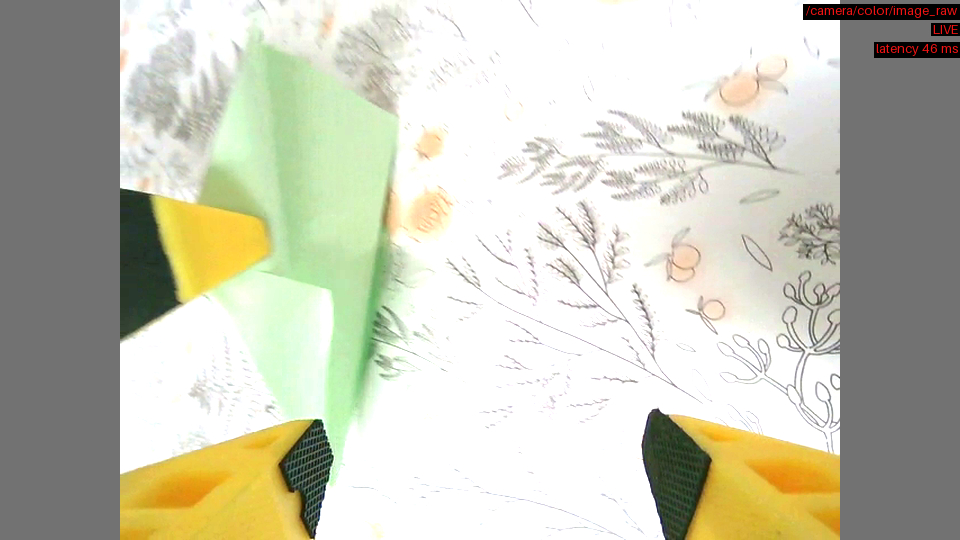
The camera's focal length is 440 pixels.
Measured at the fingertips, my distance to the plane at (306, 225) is 5.1 inches.
